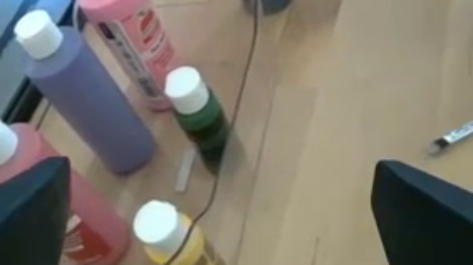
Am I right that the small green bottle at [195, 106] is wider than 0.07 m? no
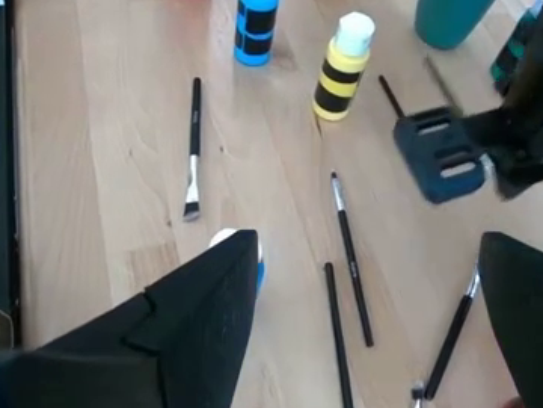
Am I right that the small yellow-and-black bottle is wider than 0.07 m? no
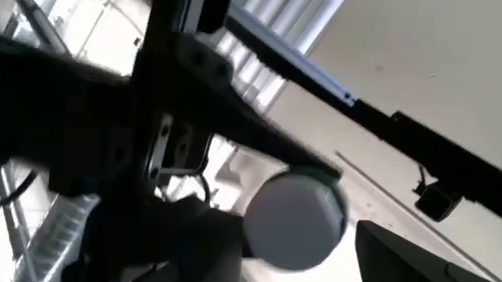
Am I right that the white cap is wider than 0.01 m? yes
